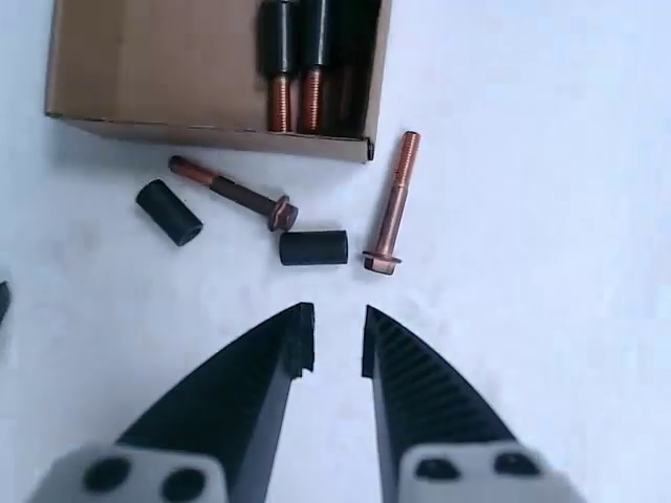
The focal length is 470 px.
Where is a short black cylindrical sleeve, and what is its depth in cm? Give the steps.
Position in the image: (168, 212)
Endpoints: (157, 223), (181, 201)
Size in the image = √((181 − 157)² + (223 − 201)²) = 33 px
Actual size ≈ 1.7 cm
Depth = focal length × actual size / size in the image = 470 × 1.7 / 33 = 24.2 cm
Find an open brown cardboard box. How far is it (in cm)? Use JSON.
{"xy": [158, 62], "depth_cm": 26.3}
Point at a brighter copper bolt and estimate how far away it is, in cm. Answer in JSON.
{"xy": [392, 200], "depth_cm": 24.7}
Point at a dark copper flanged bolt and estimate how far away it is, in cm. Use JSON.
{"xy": [226, 192], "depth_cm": 25.1}
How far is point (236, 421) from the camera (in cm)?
8.8
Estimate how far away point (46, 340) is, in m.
0.269
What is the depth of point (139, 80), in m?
0.264
